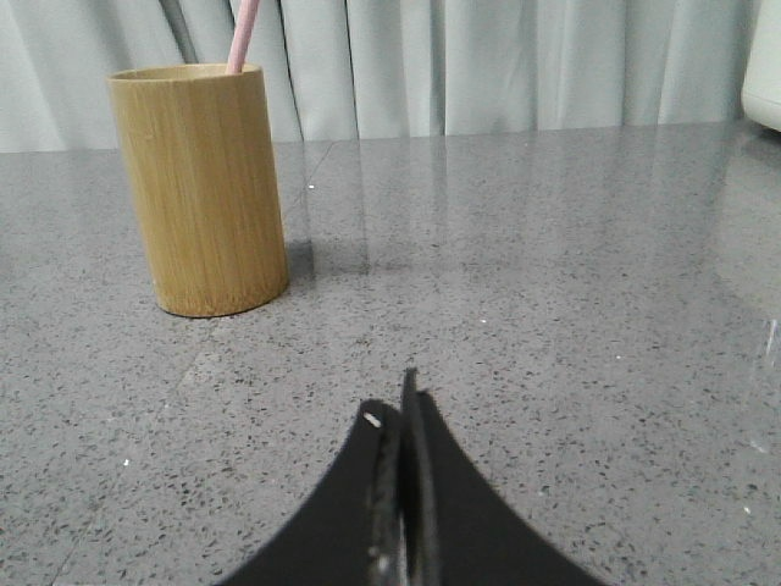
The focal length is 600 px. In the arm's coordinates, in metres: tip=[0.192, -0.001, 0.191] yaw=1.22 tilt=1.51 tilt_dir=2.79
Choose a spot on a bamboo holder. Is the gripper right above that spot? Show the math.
Bamboo holder: at (193, 133)
Going straight down, the gripper lands: below the image
Error right in the image ≈ -0.098 m
Error up in the image ≈ 0.211 m
Image right, in the arm's axes = (cos(yaw), sin(yaw)) = (cos(1.22), sin(1.22)) = (0.344, 0.939)
Image up, in the arm's axes = (-sin(yaw), cos(yaw)) = (-0.939, 0.344)
Move = error right × image right + error up × image up = -0.098 × (0.344, 0.939) + 0.211 × (-0.939, 0.344) = (-0.232, -0.019) m
Target = tip + move = (0.192, -0.001) + (-0.232, -0.019) = (-0.040, -0.020) m
Distance to move = √((-0.232)² + (-0.019)²) = 0.233 m
Lined up (within 0.02 m)? 0.233 ≥ 0.02, so no
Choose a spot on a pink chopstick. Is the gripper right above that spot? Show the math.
Pink chopstick: at (237, 55)
Going straight down, the gripper lands: below the image
Error right in the image ≈ -0.072 m
Error up in the image ≈ 0.230 m
Image right, in the arm's axes = (cos(yaw), sin(yaw)) = (cos(1.22), sin(1.22)) = (0.344, 0.939)
Image up, in the arm's axes = (-sin(yaw), cos(yaw)) = (-0.939, 0.344)
Move = error right × image right + error up × image up = -0.072 × (0.344, 0.939) + 0.230 × (-0.939, 0.344) = (-0.241, 0.012) m
Target = tip + move = (0.192, -0.001) + (-0.241, 0.012) = (-0.049, 0.011) m
Distance to move = √((-0.241)² + 0.012²) = 0.241 m
Lined up (within 0.02 m)? 0.241 ≥ 0.02, so no
